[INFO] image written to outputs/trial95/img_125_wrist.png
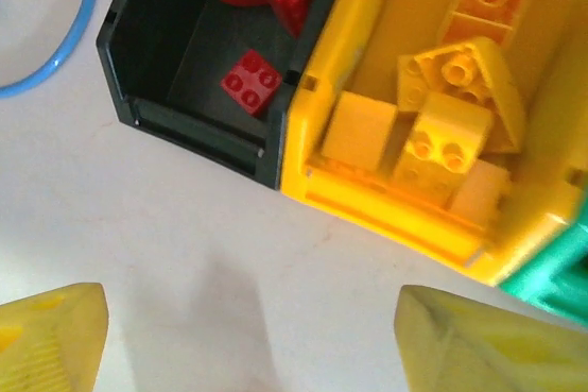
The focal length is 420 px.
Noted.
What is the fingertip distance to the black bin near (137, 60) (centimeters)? 20.3 centimeters
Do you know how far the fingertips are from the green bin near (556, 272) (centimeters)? 16.3 centimeters
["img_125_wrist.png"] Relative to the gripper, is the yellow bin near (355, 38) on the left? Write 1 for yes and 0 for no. 0
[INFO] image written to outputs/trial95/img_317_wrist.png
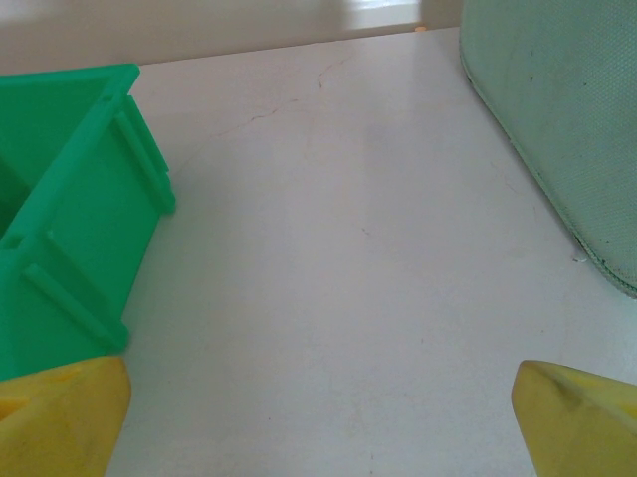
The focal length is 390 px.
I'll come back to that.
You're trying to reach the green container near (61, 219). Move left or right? Left
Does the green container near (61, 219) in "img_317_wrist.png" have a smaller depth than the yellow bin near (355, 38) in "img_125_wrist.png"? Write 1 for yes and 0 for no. 1
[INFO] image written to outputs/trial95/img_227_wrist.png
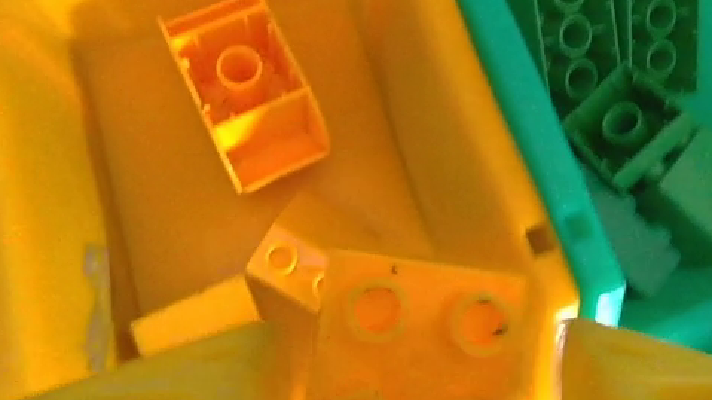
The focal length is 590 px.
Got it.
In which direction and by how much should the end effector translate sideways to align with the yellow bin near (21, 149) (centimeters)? 9.0 centimeters to the left
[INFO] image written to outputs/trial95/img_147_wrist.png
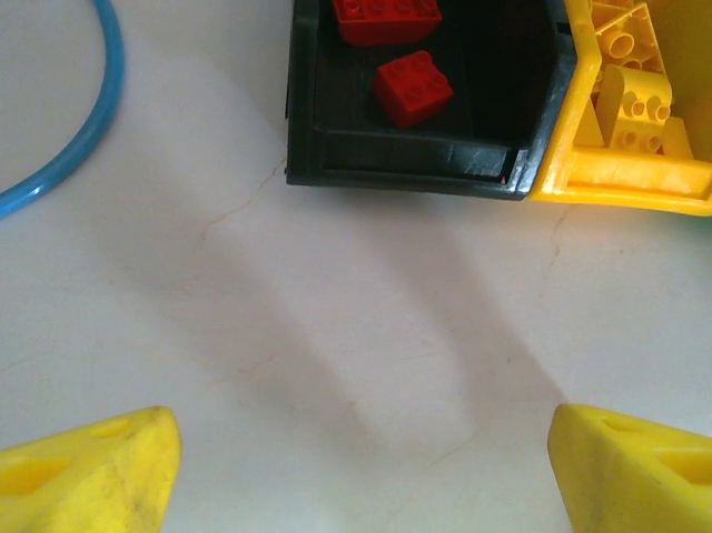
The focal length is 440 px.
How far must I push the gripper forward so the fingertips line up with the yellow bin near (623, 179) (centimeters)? 15.2 centimeters
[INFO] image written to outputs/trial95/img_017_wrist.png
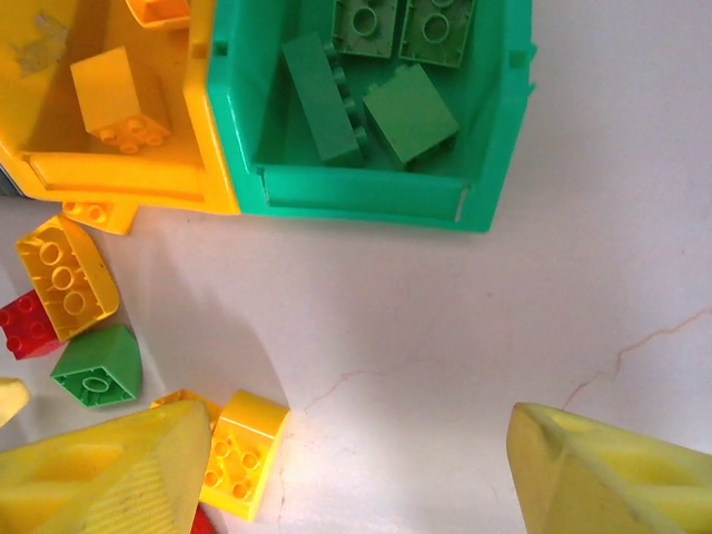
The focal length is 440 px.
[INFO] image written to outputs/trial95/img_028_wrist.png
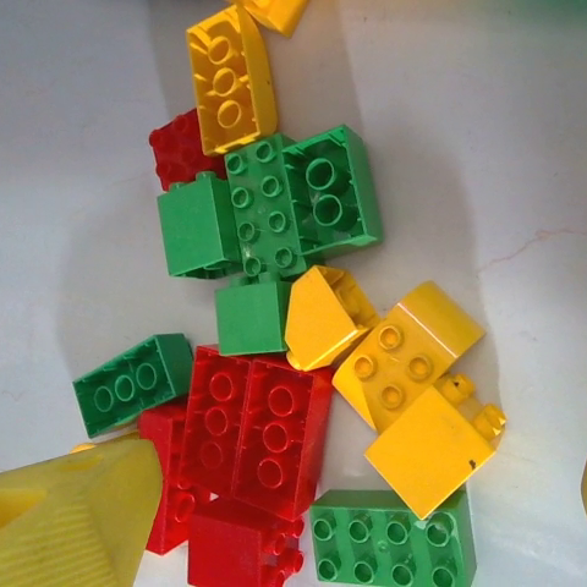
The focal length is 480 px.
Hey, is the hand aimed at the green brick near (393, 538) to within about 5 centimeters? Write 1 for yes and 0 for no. 0
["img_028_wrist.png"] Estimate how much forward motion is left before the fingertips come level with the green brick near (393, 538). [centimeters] 5.3 centimeters
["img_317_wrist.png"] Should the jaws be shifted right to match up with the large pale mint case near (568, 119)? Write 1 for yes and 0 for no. 1
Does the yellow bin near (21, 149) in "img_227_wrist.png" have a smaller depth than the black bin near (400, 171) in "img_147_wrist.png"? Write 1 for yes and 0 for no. 1
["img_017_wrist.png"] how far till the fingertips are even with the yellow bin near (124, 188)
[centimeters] 14.4 centimeters
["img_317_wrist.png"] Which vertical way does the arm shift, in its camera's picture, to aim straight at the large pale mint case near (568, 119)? Up
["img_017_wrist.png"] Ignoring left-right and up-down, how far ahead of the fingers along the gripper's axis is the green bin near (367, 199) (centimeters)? 12.5 centimeters
